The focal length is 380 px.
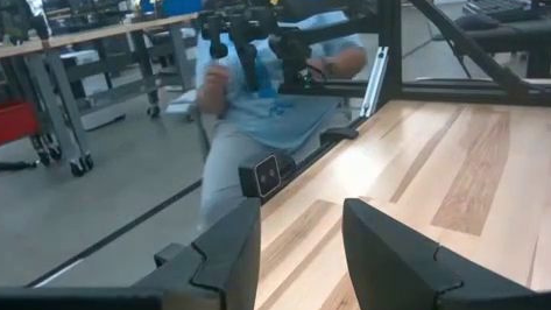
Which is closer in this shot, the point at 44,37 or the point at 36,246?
the point at 36,246

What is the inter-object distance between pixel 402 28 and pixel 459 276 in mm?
783

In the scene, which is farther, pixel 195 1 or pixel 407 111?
pixel 195 1

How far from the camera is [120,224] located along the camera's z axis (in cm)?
198.2

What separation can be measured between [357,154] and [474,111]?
255mm

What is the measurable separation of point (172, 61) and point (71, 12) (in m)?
0.927

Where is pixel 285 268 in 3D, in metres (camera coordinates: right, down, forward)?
(0.010, 0.107, 0.358)

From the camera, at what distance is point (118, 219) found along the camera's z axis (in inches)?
79.61

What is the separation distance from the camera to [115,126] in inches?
144.97

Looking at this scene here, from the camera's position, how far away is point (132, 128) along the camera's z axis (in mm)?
3521

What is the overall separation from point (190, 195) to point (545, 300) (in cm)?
221.1

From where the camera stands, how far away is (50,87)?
2.544m

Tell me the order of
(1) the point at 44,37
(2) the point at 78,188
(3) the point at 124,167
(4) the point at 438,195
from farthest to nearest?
(3) the point at 124,167
(2) the point at 78,188
(1) the point at 44,37
(4) the point at 438,195

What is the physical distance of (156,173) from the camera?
8.238 ft

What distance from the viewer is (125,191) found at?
232.2 cm

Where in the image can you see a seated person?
(255, 74)

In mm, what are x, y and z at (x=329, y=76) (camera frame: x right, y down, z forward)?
(127, -188, 899)

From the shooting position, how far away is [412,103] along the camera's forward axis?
74.2 centimetres
